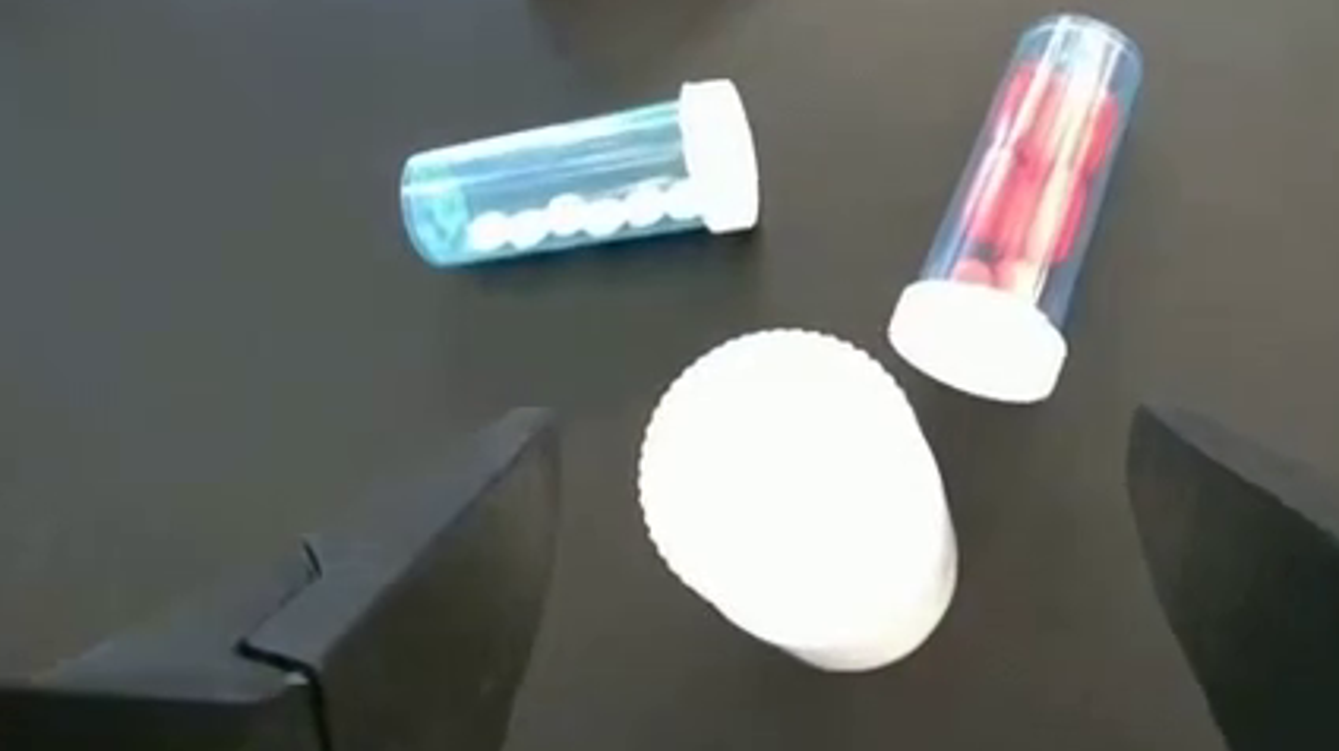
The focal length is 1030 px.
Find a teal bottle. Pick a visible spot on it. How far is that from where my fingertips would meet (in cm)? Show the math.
Where the fingertips would meet: pixel (869, 459), depth ~ 10.9 cm
Teal bottle: pixel (582, 190), depth ~ 18.7 cm
Ahead = object depth - fingertip depth = 18.7 - 10.9 = 7.8 cm
Right of the fingertips ~ -4.5 cm
Down from the fingertips ~ -3.6 cm
Distance = sqrt(ahead**2 + right**2 + down**2) = sqrt(7.8**2 + (-4.5)**2 + (-3.6)**2) = 9.7 cm
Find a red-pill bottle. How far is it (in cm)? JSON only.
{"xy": [1024, 203], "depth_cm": 16.4}
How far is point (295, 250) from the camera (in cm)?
21.7
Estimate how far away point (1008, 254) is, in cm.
16.0
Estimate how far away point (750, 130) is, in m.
0.205
